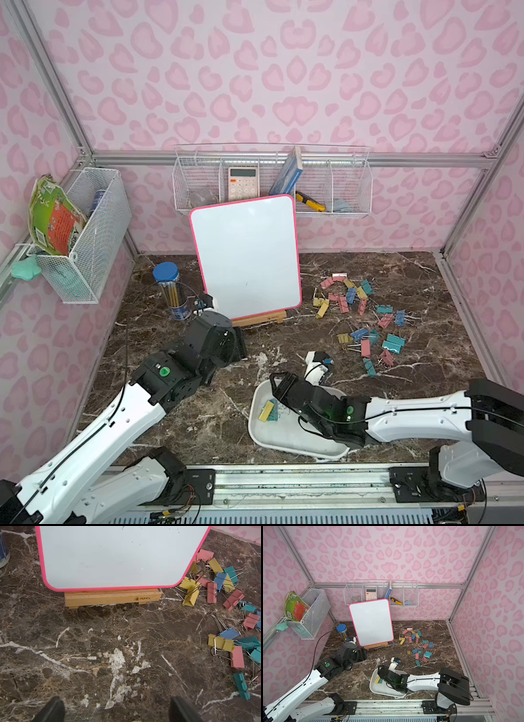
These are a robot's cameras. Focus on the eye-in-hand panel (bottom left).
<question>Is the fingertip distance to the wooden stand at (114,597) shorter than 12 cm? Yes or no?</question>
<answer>no</answer>
